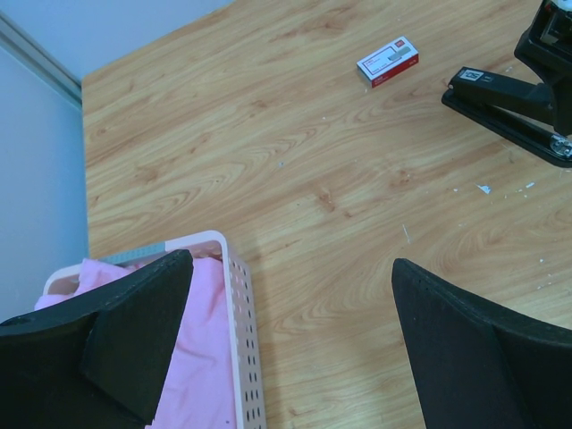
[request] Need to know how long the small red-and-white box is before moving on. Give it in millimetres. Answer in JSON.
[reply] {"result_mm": 70}
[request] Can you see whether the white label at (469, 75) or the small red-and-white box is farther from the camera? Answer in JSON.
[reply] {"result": "small red-and-white box"}
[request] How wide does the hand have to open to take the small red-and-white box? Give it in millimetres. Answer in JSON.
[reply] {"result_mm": 40}
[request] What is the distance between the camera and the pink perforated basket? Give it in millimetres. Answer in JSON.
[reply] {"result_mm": 336}
